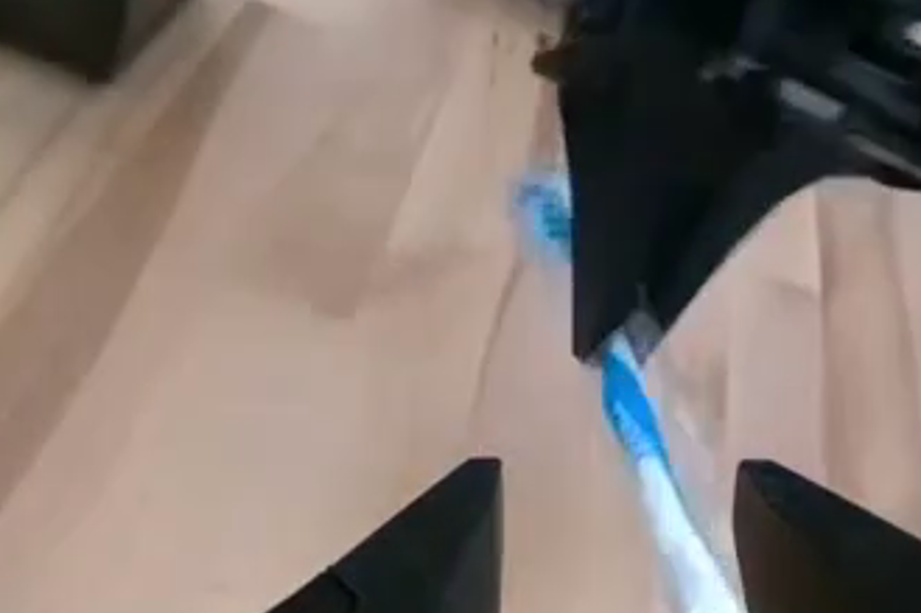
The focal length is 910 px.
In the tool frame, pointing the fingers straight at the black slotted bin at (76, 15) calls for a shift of 167 mm left and 58 mm up.
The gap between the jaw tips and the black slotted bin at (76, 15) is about 285 mm.
